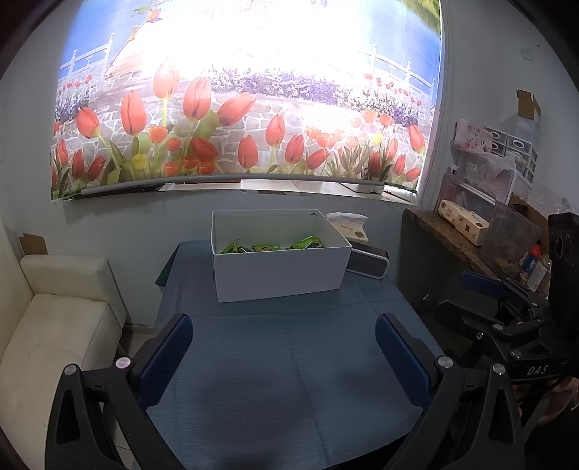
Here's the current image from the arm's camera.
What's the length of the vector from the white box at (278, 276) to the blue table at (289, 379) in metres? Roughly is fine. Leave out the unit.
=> 0.20
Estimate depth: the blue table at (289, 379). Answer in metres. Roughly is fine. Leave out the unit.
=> 0.31
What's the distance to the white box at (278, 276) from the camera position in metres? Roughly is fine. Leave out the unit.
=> 0.44
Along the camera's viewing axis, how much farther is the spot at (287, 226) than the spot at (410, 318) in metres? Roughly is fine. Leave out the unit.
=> 0.17
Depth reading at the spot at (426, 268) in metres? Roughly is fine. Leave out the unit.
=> 1.08
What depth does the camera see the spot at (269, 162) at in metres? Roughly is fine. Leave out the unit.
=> 0.64
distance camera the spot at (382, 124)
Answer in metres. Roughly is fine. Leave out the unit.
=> 0.65
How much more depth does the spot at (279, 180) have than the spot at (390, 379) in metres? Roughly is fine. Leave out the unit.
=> 0.49
